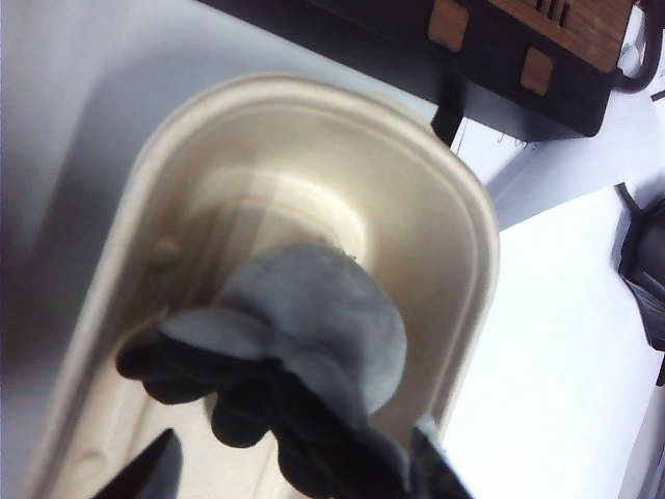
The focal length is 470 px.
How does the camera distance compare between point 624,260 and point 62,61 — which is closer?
point 62,61

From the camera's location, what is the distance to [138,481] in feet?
0.258

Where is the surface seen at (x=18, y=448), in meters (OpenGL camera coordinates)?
(-0.093, -0.058, -0.137)

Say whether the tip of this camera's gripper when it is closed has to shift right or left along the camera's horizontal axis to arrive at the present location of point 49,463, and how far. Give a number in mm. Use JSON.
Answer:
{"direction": "left", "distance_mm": 52}

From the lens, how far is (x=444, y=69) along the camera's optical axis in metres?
0.151

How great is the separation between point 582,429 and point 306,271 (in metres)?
0.228

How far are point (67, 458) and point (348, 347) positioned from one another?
2.68 inches

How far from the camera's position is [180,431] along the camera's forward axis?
16.1cm

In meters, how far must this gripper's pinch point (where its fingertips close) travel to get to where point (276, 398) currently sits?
0.011

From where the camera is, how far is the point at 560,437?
0.262 m

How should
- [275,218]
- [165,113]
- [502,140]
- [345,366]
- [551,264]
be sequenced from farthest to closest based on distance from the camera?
1. [551,264]
2. [502,140]
3. [275,218]
4. [165,113]
5. [345,366]

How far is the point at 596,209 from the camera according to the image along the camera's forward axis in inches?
9.53

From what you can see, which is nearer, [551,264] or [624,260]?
[551,264]

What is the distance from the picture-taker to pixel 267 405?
0.108 m

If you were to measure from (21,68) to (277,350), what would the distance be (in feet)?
0.330

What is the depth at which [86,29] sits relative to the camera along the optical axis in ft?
0.425

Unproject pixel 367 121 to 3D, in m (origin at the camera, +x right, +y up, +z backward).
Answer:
(0.007, 0.033, -0.122)

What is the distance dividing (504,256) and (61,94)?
18.1 cm

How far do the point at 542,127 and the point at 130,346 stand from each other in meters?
0.165

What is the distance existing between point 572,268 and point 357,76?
15.2 cm

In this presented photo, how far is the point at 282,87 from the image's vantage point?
0.356ft

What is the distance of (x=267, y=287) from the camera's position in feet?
0.400

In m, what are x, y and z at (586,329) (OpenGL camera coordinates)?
(0.133, -0.043, -0.255)

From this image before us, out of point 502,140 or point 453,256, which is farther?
point 502,140

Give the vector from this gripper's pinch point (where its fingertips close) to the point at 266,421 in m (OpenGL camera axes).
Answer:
(-0.008, -0.004, -0.017)

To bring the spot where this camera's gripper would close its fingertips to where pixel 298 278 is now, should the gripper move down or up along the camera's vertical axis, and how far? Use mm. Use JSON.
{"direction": "up", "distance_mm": 29}

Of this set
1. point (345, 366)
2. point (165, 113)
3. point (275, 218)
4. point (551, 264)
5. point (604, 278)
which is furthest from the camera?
point (604, 278)
